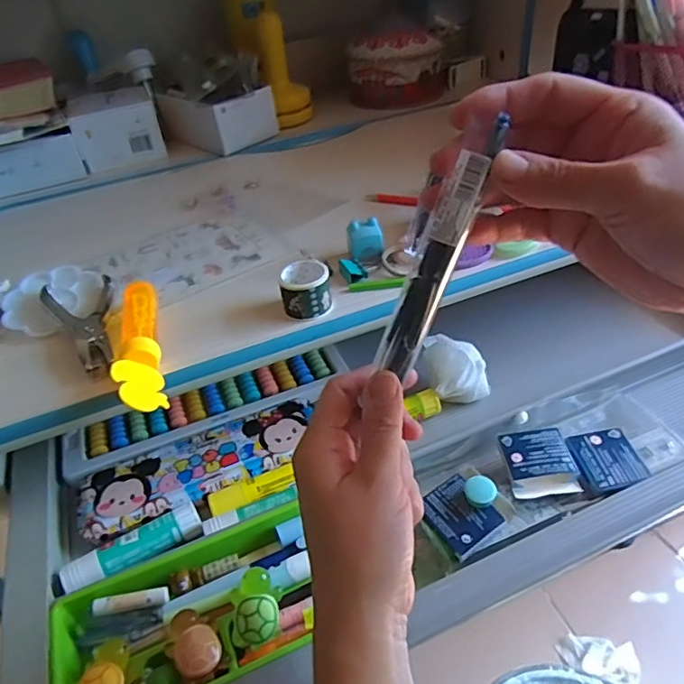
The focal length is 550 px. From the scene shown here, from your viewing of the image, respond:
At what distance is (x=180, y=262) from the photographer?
0.488m

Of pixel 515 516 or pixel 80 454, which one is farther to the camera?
pixel 80 454

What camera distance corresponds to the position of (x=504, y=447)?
417mm

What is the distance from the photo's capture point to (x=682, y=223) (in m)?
0.210

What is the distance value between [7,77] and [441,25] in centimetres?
62.6

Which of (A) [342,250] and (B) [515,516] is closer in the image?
(B) [515,516]

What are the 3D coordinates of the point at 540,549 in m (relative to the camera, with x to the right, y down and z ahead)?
(0.126, 0.132, 0.350)

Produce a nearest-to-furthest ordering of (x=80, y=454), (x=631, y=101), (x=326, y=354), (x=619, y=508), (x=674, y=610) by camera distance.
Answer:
1. (x=631, y=101)
2. (x=619, y=508)
3. (x=80, y=454)
4. (x=326, y=354)
5. (x=674, y=610)

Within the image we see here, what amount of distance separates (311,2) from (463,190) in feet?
2.632

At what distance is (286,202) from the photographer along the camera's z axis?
1.851 feet

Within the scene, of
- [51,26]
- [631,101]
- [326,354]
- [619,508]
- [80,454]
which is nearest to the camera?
[631,101]

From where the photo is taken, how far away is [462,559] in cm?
35.8

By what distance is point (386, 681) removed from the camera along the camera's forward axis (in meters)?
0.232

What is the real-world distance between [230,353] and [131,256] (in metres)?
0.187

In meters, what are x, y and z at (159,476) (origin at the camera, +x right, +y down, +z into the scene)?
(-0.144, 0.106, 0.434)

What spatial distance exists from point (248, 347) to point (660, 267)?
0.264 m

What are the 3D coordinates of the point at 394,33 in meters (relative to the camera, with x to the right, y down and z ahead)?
(0.073, -0.427, 0.763)

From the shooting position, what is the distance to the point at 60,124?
0.647 meters

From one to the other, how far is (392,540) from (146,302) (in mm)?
269

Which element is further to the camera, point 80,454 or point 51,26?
point 51,26

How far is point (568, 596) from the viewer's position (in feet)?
2.872

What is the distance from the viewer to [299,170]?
639 mm

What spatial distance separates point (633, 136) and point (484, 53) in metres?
0.743
